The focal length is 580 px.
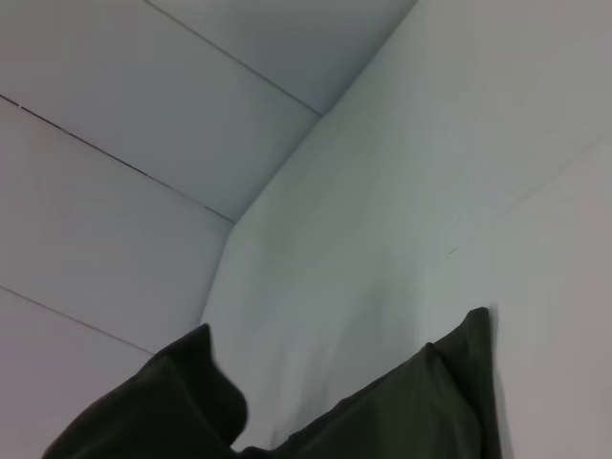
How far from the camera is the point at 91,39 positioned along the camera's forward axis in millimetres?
1061

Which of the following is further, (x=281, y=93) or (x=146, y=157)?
(x=146, y=157)

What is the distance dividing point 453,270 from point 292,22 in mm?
671

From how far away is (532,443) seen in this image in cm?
31.1

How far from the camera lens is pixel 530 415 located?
0.32 metres

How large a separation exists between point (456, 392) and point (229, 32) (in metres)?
0.83

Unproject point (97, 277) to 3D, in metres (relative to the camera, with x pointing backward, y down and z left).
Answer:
(-1.087, 0.086, 0.400)

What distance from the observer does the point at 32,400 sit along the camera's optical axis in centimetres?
91.6

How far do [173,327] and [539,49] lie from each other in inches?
32.87

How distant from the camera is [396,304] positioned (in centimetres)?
50.9

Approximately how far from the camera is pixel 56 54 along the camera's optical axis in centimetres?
109.1

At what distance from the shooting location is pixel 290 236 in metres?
0.90

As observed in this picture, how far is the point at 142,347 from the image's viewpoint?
1.06m

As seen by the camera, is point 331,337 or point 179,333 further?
point 179,333

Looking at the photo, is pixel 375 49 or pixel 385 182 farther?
pixel 375 49

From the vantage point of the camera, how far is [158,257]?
118.0cm

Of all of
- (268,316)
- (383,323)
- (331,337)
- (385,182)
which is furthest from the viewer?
(268,316)

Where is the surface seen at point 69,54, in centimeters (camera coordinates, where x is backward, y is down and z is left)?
(-108.8, -33.1, 45.0)

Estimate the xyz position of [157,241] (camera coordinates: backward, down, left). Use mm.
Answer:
(-1200, 20, 319)

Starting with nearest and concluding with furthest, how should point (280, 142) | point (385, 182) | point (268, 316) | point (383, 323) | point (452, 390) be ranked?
point (452, 390) < point (383, 323) < point (385, 182) < point (268, 316) < point (280, 142)

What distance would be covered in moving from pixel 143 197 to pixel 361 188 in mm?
664

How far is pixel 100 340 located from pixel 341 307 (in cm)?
59.2

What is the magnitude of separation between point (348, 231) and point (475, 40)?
25.6cm
